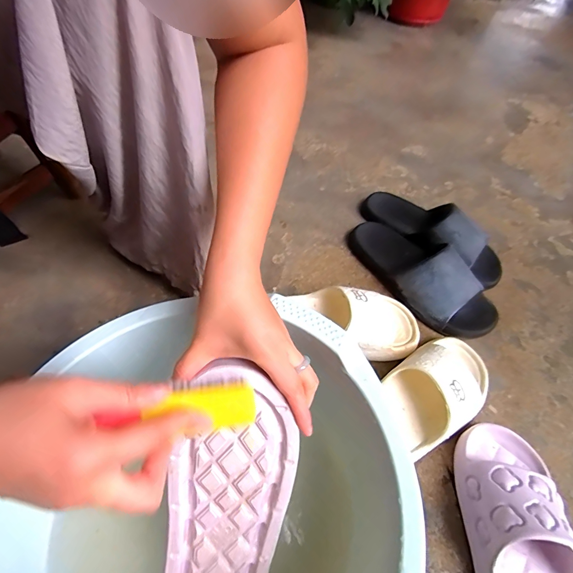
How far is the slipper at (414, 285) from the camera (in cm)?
56.8
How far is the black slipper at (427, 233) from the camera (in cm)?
62.5
